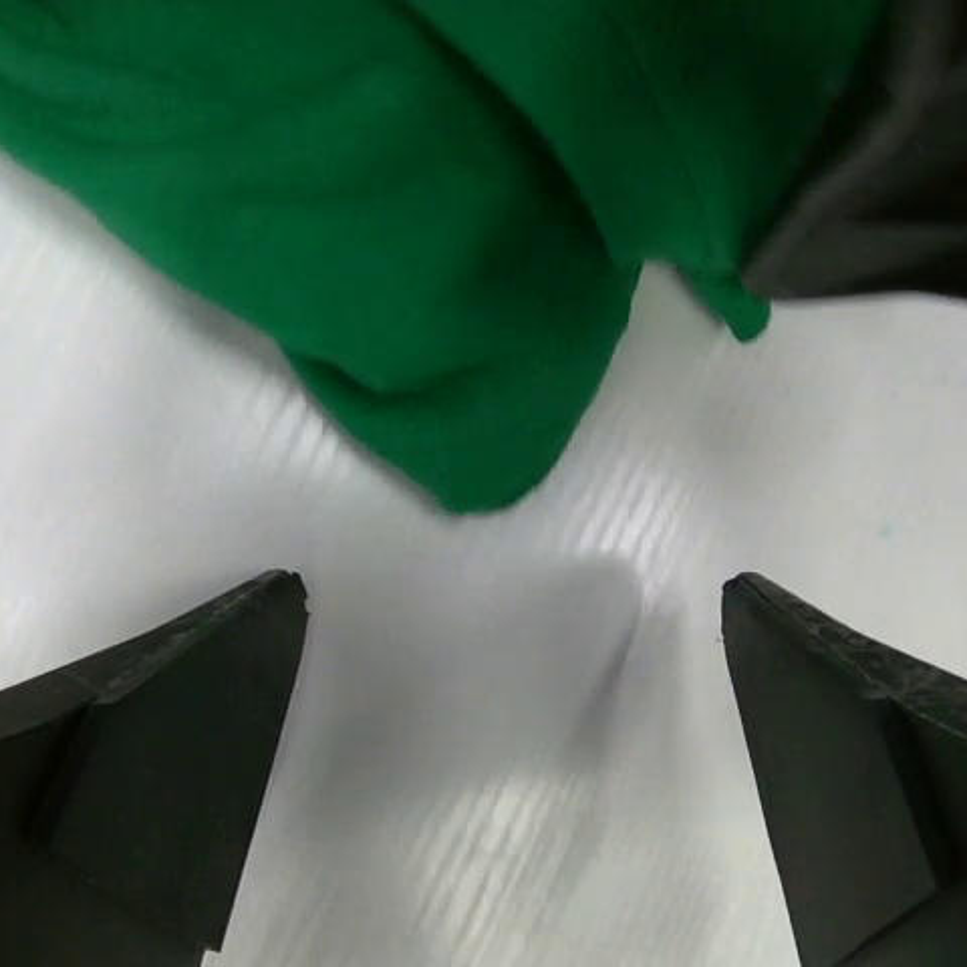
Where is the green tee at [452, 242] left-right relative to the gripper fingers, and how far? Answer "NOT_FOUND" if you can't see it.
0.8 cm left
